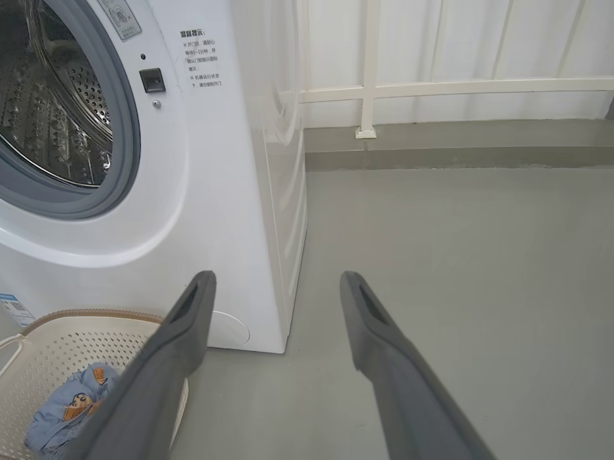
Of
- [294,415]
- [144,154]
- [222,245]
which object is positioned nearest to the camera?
[144,154]

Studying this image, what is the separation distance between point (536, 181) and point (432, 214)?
362 millimetres

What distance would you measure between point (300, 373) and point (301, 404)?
50 millimetres

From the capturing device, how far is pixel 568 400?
46.7 cm

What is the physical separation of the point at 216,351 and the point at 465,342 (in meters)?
0.42

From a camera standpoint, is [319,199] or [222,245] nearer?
[222,245]

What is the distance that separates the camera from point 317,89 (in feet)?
3.32

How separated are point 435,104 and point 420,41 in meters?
0.23

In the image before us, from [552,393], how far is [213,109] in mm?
586

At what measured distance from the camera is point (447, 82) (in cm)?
102.0

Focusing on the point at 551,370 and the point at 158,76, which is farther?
the point at 551,370

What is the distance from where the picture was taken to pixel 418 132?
1.11m

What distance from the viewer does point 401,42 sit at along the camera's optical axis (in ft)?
3.19

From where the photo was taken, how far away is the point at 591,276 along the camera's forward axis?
0.66 meters

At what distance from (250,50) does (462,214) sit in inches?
28.83

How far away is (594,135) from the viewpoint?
101.2 cm

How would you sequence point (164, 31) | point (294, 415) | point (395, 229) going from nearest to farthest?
point (164, 31) < point (294, 415) < point (395, 229)

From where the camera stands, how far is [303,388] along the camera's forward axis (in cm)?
49.0

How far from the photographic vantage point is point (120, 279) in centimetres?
43.9

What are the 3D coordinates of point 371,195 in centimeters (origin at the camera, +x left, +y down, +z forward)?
(-18.4, -10.2, 95.5)

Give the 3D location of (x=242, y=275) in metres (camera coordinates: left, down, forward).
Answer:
(0.083, 0.059, 0.404)

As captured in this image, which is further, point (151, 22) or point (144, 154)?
point (144, 154)

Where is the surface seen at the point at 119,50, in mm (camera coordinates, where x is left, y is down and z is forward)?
(172, -166, 267)
